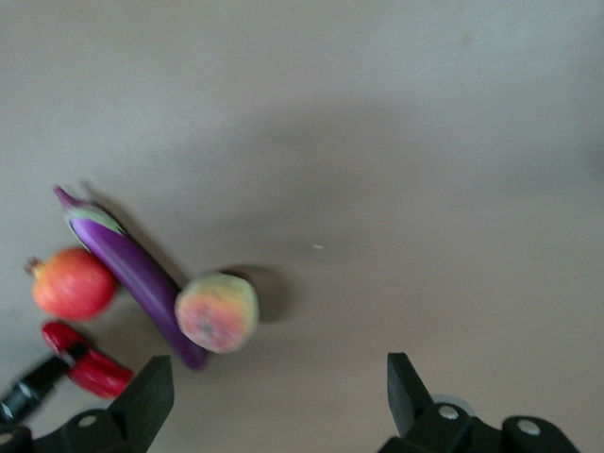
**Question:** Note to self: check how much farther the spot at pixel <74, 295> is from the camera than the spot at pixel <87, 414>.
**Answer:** 26.4 cm.

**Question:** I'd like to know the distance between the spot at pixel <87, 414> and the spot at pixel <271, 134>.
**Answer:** 27.2 cm.

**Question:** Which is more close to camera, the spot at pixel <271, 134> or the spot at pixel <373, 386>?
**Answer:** The spot at pixel <271, 134>.

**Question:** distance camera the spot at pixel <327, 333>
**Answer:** 40.3 cm.

